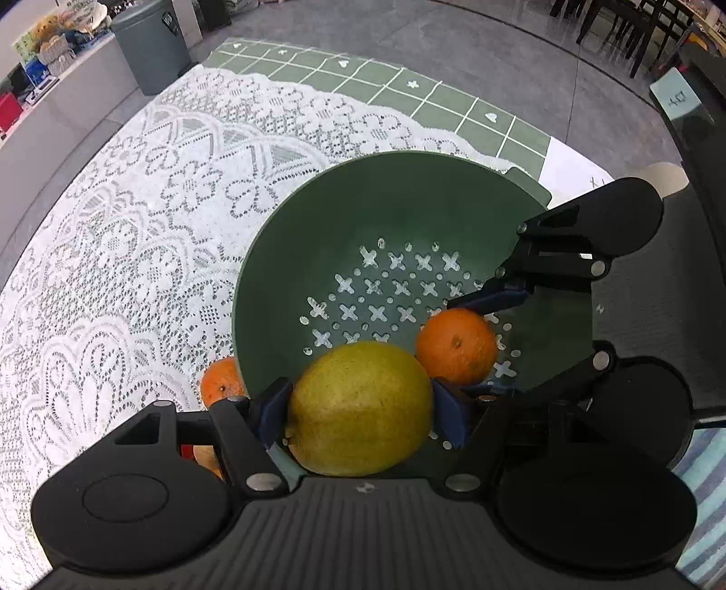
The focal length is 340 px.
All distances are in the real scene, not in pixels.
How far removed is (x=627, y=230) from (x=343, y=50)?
1.34 metres

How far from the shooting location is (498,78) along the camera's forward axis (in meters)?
0.99

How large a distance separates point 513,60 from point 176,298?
153.2 cm

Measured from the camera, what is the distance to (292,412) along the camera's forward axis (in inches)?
4.94

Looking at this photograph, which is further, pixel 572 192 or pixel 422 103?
pixel 422 103

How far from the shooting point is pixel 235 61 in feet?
1.20

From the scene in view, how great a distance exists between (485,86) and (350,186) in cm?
112.3

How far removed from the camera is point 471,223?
21.9 centimetres

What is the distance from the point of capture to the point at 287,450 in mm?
134

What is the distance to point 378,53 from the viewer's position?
1.03m

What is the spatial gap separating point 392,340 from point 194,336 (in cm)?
14.7

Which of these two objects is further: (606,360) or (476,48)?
(476,48)

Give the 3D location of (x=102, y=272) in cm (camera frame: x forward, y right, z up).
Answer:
(25.1, -25.0, 3.0)

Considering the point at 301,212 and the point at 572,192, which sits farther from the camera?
the point at 572,192

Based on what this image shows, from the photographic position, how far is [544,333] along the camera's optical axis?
0.20m

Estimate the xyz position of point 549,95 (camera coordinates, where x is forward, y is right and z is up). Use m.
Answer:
(0.979, 0.712, 0.801)

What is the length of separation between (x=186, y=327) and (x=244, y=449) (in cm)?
19.6

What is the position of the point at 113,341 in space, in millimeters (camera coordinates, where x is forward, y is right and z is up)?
(229, -214, -33)

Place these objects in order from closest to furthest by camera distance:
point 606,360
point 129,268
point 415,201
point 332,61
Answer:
1. point 606,360
2. point 415,201
3. point 129,268
4. point 332,61

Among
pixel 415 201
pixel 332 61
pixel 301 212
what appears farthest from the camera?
pixel 332 61

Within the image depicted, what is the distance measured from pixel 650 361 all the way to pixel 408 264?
0.612 ft

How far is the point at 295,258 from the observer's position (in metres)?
0.20

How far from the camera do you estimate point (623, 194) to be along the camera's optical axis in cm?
11.1
